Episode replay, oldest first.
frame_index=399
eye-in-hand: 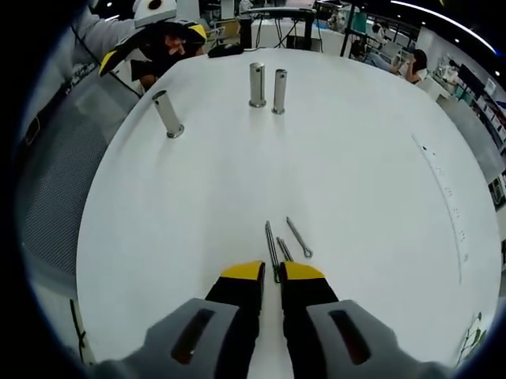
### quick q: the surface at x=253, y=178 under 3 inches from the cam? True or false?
false

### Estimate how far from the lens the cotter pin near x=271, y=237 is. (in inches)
Roughly 5.2 inches from the viewpoint.

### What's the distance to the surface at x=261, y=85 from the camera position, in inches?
7.4 inches.

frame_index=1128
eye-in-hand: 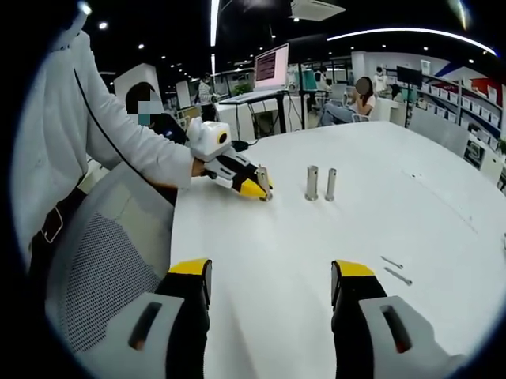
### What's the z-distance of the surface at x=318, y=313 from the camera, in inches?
Roughly 5.6 inches.

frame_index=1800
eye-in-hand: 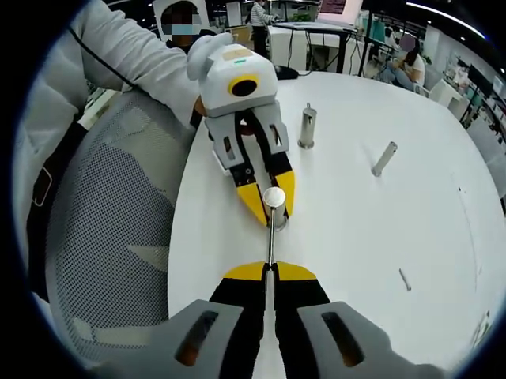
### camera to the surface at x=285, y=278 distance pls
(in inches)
The camera is 3.4 inches from the surface at x=285, y=278.

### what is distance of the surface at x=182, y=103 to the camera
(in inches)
The depth is 8.5 inches.

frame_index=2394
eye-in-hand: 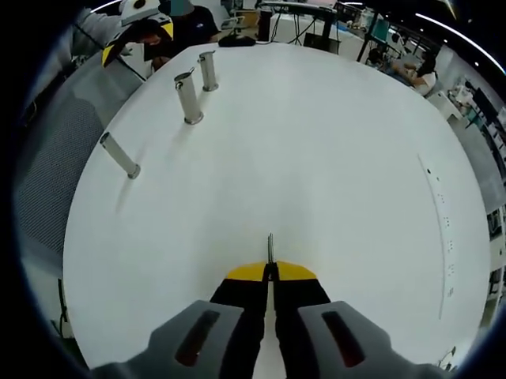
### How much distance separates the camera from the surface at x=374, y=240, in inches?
It's about 5.3 inches away.

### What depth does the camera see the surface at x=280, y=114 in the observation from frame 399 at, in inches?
About 8.2 inches from the camera.

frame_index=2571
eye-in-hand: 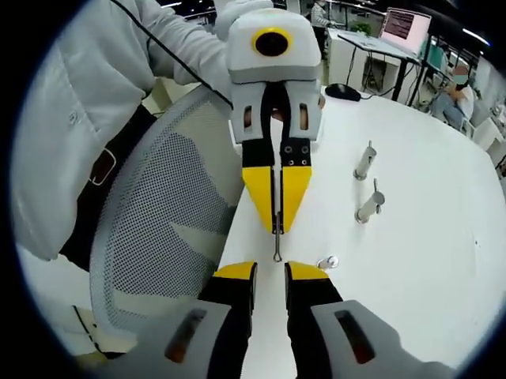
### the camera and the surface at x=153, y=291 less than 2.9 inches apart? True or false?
false

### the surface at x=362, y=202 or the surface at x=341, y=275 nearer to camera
The surface at x=341, y=275 is closer.

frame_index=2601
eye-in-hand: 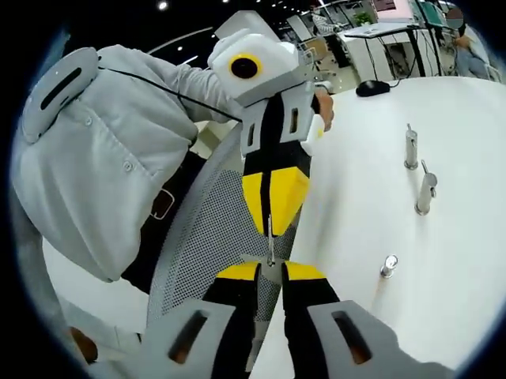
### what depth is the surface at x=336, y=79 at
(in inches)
I'd estimate 88.3 inches.

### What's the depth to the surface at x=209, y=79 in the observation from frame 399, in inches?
I'd estimate 11.0 inches.

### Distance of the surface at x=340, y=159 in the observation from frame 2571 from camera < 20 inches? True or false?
true

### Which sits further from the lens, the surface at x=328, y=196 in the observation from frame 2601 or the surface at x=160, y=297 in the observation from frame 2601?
Probably the surface at x=328, y=196 in the observation from frame 2601.

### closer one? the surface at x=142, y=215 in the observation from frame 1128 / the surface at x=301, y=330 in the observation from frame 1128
The surface at x=301, y=330 in the observation from frame 1128 is closer to the camera.

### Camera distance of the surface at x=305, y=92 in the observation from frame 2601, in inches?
Close to 4.7 inches.

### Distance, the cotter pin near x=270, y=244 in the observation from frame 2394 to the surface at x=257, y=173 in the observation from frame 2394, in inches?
Close to 2.7 inches.

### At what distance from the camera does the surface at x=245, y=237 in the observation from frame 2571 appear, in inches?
It's 9.6 inches away.

